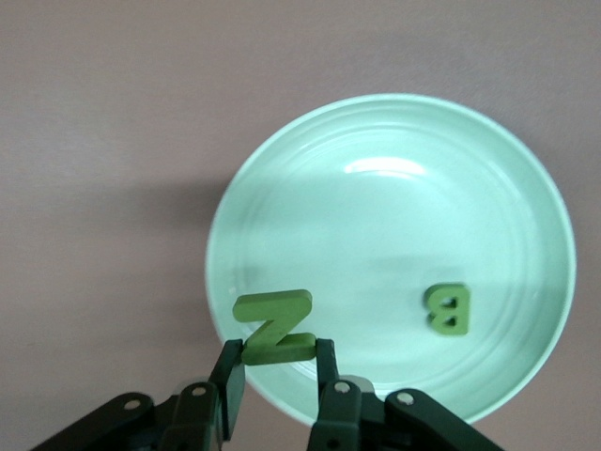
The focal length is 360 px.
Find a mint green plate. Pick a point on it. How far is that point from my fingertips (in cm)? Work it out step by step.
Where the fingertips would meet: pixel (278, 359), depth ≈ 16.4 cm
Mint green plate: pixel (385, 196), depth ≈ 21.3 cm
Ahead = object depth - fingertip depth = 21.3 - 16.4 = 4.9 cm
Right of the fingertips ≈ 5.9 cm
Down from the fingertips ≈ -7.7 cm
Distance = sqrt(ahead^2 + right^2 + down^2) = sqrt(4.9^2 + 5.9^2 + (-7.7)^2) = 10.9 cm
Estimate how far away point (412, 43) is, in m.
0.199
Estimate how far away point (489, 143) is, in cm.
19.0
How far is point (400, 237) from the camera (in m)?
0.217
